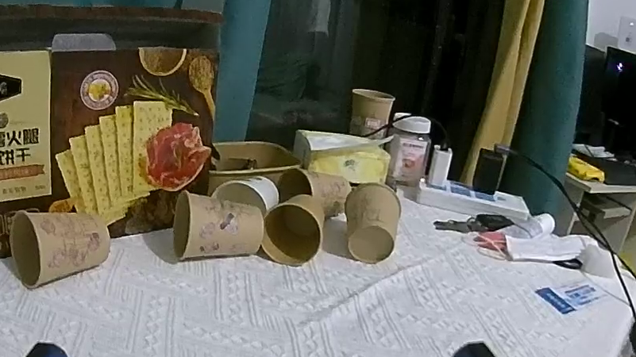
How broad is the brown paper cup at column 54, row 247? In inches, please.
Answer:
In reality, the brown paper cup at column 54, row 247 is 2.4 inches wide.
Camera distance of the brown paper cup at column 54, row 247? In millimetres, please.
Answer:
Relative to the camera, the brown paper cup at column 54, row 247 sits at a depth of 423 millimetres.
